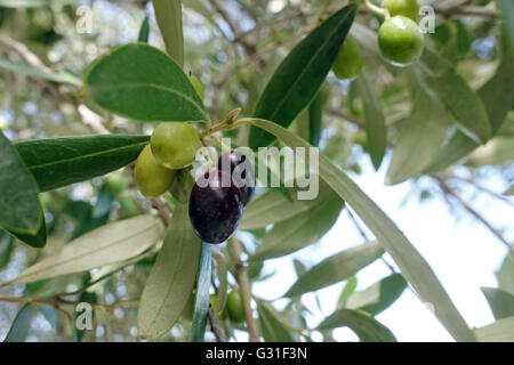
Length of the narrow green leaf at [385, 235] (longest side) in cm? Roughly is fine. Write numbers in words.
Eight centimetres
